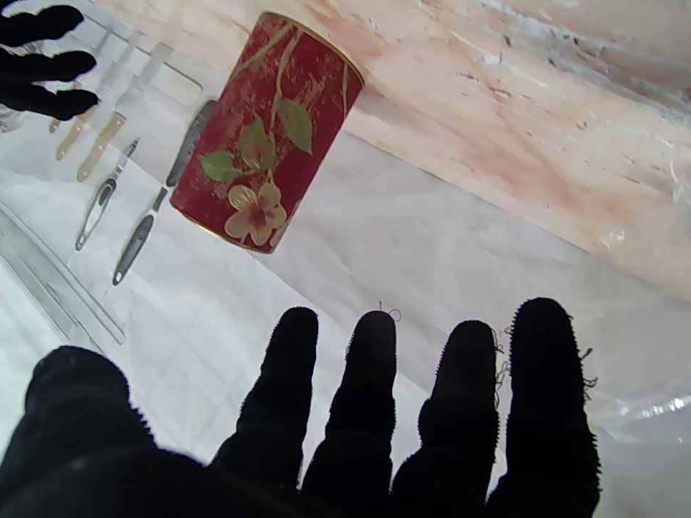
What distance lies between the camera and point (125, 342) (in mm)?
645

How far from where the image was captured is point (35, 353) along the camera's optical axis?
27.80 inches

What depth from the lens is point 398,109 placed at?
0.357 m

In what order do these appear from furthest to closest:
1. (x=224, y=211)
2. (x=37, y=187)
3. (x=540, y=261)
(x=37, y=187) > (x=540, y=261) > (x=224, y=211)

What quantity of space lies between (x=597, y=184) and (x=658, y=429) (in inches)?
12.17

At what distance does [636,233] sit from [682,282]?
10.7 cm

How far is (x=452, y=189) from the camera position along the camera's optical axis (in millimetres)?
529

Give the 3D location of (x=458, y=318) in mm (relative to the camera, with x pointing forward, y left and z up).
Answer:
(493, -142, -75)

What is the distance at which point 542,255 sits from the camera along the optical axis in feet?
1.584

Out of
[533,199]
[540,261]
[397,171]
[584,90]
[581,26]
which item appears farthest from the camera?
[397,171]

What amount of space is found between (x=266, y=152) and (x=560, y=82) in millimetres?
192

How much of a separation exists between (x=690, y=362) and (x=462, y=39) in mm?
432

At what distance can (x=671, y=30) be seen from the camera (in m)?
0.127

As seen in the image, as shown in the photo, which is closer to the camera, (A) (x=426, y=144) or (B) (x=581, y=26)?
(B) (x=581, y=26)

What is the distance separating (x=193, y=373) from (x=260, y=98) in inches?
17.81

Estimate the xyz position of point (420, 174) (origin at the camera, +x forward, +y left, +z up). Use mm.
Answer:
(542, -103, 115)

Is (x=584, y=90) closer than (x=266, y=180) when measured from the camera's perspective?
Yes

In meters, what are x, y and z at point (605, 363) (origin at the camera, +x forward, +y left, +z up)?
(0.436, -0.290, -0.117)

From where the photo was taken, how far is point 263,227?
0.315 meters

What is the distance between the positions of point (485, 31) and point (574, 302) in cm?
37.7

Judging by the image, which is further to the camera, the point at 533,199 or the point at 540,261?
the point at 540,261

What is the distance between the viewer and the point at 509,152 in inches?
12.11

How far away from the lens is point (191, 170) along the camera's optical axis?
30.0 centimetres
